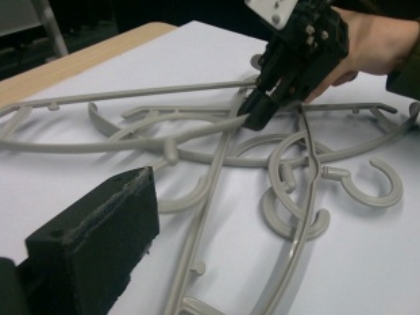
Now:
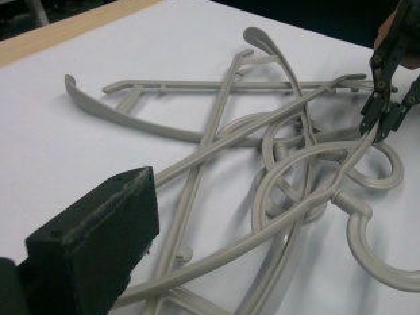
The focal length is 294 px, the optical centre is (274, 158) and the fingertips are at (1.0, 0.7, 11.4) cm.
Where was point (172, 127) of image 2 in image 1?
[185, 150]
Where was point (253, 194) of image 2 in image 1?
[260, 211]
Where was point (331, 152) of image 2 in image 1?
[333, 171]
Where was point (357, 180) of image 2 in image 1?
[358, 199]
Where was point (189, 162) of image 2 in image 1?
[202, 182]
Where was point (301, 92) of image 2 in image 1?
[305, 115]
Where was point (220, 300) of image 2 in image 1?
[232, 311]
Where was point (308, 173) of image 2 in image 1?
[312, 192]
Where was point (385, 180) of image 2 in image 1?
[385, 198]
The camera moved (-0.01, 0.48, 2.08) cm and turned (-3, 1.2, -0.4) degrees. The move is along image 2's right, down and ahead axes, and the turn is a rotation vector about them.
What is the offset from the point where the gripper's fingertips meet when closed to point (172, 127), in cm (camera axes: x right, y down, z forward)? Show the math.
In image 1: (185, 150)
Lens distortion: small
With the camera's turn undone = (185, 150) rotated by (3, -1.2, 0.4) degrees = (178, 134)
Parallax in y = 134 − 127 = 7 px, too small to triangulate
Depth ≈ 28.8 cm
Right of the camera = (x − centre x) × depth ÷ focal length = (172 − 274) × 28.8 ÷ 294 = -10.0 cm
Down from the camera = (y − centre y) × depth ÷ focal length = (127 − 158) × 28.8 ÷ 294 = -3.0 cm
Offset = (right, down, depth) − fingertips = (-10.0, -3.0, 28.8) − (1.0, 0.7, 11.4) = (-11.0, -3.7, 17.4) cm
Would closing now pinch that exact spot? no
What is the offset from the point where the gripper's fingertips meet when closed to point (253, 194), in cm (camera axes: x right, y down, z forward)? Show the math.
In image 1: (260, 211)
Lens distortion: small
With the camera's turn undone = (260, 211) rotated by (3, -1.2, 0.4) degrees = (254, 195)
Parallax in x = 254 − 253 = 1 px, too small to triangulate
Depth ≈ 25.8 cm
Right of the camera = (x − centre x) × depth ÷ focal length = (253 − 274) × 25.8 ÷ 294 = -1.8 cm
Down from the camera = (y − centre y) × depth ÷ focal length = (194 − 158) × 25.8 ÷ 294 = 3.2 cm
Offset = (right, down, depth) − fingertips = (-1.8, 3.2, 25.8) − (1.0, 0.7, 11.4) = (-2.8, 2.5, 14.4) cm
Would closing now pinch that exact spot? no
